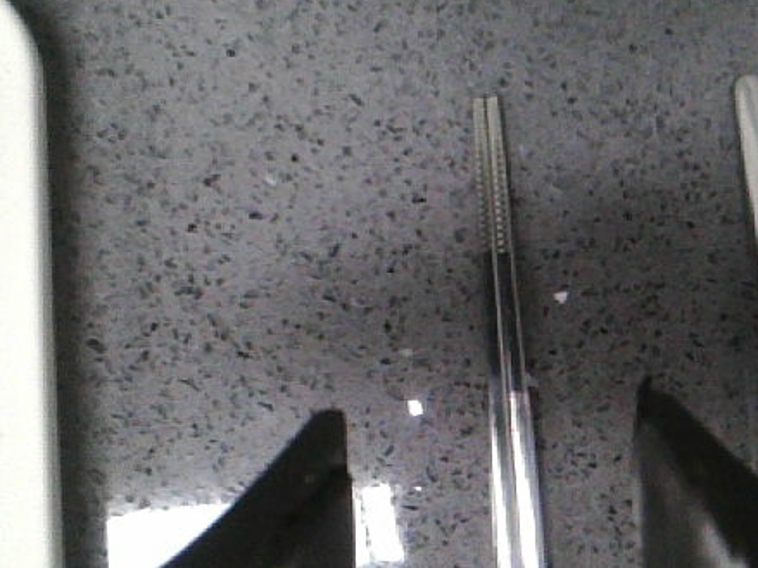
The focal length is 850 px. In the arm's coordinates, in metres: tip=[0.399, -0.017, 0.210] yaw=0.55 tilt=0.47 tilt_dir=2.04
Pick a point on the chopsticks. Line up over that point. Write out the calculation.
Chopsticks: at (511, 408)
Where the gripper would land: (481, 401)
Gap right in the picture ≈ 0.008 m
Gap up in the picture ≈ -0.001 m
Picture right, in the arm's axes = (cos(yaw), sin(yaw)) = (cos(0.55), sin(0.55)) = (0.853, 0.523)
Picture up, in the arm's axes = (-sin(yaw), cos(yaw)) = (-0.523, 0.853)
Move = gap right · picture right + gap up · picture up = 0.008 · (0.853, 0.523) + (-0.001) · (-0.523, 0.853) = (0.007, 0.003) m
Target = tip + move = (0.399, -0.017) + (0.007, 0.003) = (0.406, -0.014) m
Length of the move = √(0.007² + 0.003²) = 0.008 m
Lined up before moving (within 0.02 m)? 0.008 < 0.02, so yes
